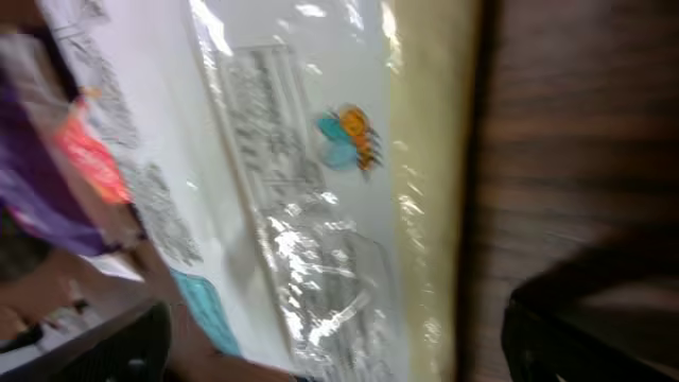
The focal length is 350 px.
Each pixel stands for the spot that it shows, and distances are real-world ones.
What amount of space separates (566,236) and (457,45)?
0.163ft

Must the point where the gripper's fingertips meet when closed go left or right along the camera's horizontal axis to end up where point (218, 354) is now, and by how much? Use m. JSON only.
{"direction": "left", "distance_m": 0.106}

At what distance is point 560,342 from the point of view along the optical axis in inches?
2.78

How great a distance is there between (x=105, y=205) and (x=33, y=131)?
5.2 centimetres

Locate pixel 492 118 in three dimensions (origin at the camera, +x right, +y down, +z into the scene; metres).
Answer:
(0.035, -0.016, 0.076)

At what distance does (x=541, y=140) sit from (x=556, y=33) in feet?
0.07

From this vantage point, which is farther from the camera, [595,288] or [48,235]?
[48,235]

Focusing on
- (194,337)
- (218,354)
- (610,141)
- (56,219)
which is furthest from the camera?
(194,337)

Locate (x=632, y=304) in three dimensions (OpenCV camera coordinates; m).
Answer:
(0.066, 0.025, 0.075)

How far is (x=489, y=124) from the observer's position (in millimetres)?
77

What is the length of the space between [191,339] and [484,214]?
1.127ft

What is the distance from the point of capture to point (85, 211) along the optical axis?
0.19 m

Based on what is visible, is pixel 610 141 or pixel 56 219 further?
pixel 56 219

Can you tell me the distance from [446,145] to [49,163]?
0.21 metres

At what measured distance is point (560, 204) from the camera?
0.07 metres

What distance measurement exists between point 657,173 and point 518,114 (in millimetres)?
26

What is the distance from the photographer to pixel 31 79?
0.18 meters

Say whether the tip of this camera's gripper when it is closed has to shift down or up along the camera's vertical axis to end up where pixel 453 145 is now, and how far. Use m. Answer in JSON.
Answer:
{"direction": "up", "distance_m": 0.044}

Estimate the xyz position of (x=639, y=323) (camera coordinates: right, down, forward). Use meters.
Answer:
(0.068, 0.030, 0.076)

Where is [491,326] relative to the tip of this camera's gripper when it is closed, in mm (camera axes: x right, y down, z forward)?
(47, 6, 7)

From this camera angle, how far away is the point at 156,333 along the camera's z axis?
0.09m

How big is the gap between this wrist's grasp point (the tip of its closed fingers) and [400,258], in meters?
0.03

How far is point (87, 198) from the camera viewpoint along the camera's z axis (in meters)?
0.19

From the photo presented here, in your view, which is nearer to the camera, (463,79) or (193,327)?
(463,79)

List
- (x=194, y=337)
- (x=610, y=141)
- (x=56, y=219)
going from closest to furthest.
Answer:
1. (x=610, y=141)
2. (x=56, y=219)
3. (x=194, y=337)

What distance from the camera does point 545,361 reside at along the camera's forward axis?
0.08 m

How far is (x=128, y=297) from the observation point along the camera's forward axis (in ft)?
1.48
